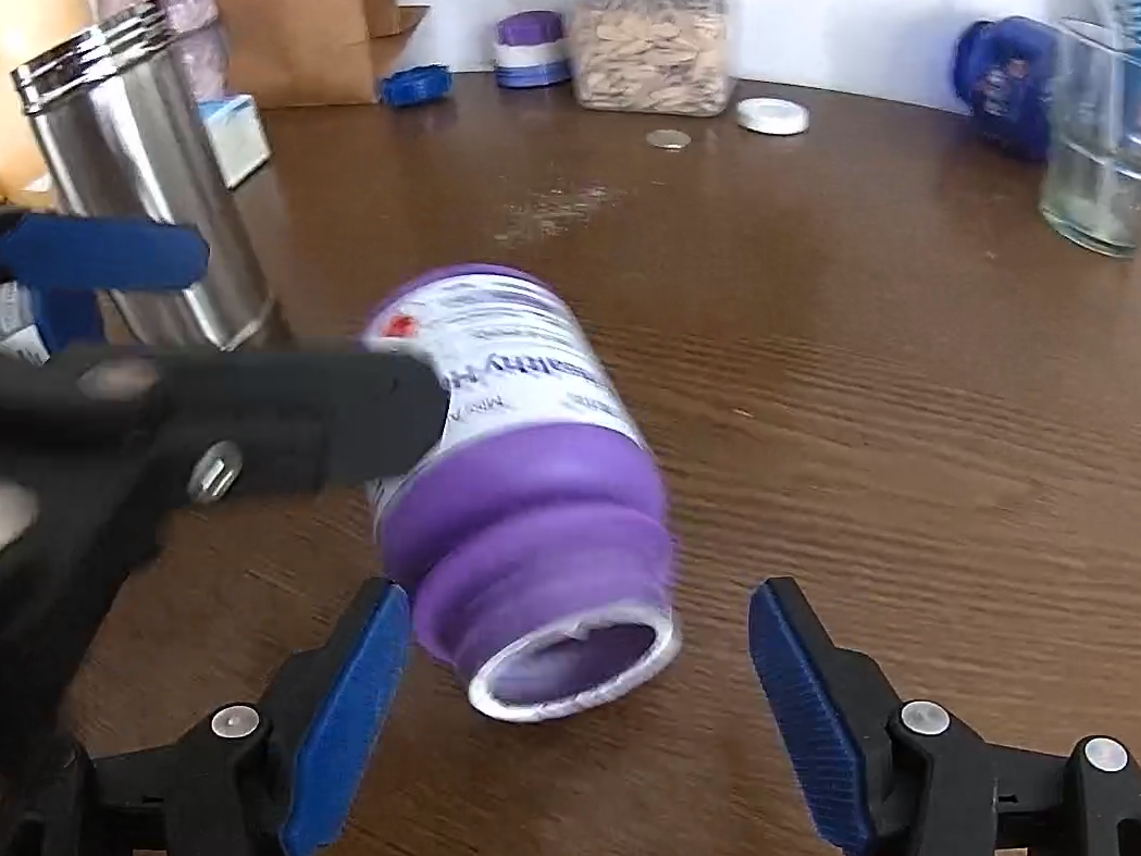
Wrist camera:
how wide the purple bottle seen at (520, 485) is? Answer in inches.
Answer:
2.2 inches
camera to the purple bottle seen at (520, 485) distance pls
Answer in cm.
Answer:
11.8 centimeters
